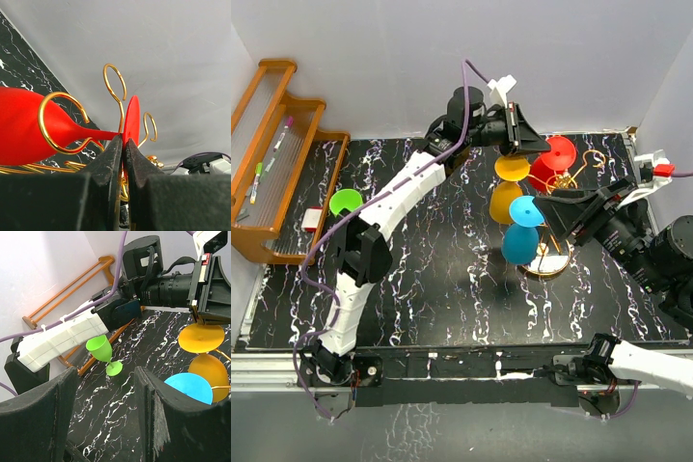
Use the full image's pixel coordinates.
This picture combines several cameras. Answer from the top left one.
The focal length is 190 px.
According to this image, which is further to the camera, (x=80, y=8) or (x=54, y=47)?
(x=54, y=47)

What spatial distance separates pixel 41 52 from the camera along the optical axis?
0.55m

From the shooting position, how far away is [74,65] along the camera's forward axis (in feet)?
1.89

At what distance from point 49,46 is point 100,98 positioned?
22.4 centimetres

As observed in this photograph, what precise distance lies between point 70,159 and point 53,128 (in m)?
0.41

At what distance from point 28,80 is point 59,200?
520 mm

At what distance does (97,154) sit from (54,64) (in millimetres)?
325

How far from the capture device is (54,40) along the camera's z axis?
0.53m

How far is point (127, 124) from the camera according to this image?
14.8 cm

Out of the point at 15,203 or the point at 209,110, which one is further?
the point at 209,110

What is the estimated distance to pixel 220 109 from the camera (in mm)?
580

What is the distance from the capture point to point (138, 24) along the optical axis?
0.45 metres

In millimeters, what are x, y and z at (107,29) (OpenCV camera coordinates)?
(-20, -218, 480)

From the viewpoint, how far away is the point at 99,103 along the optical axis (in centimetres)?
67.0

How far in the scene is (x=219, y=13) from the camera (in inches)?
15.63

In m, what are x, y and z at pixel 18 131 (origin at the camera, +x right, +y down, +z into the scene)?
(-0.082, 0.014, 0.163)

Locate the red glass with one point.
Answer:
(9, 126)

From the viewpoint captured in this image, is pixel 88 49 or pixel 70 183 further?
pixel 88 49
